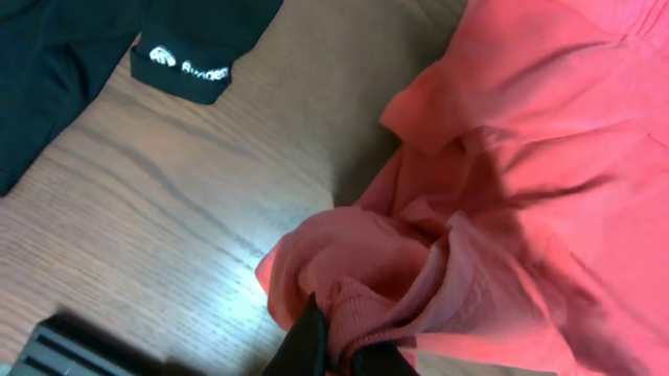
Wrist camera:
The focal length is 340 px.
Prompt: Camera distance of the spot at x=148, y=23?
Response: 0.285 m

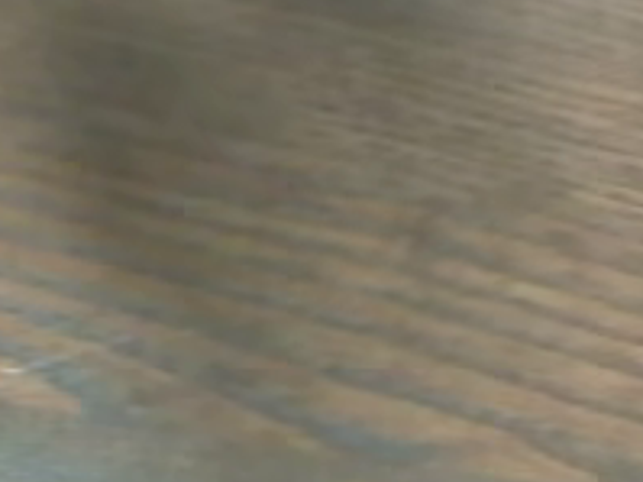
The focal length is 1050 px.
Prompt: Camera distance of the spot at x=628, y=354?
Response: 0.354 m

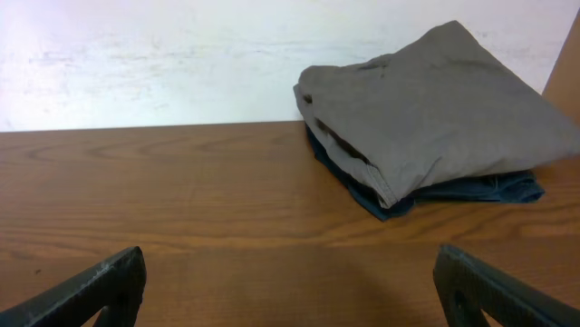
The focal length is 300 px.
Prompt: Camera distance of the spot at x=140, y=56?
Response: 0.551 m

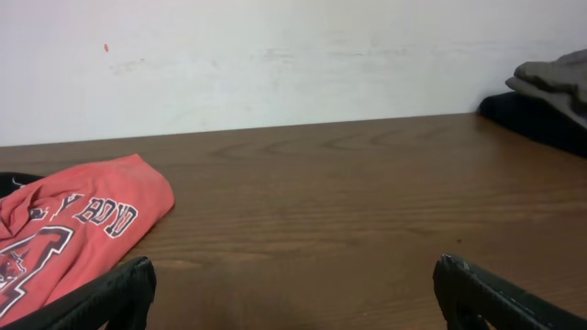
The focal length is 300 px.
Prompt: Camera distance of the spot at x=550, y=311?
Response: 0.062 m

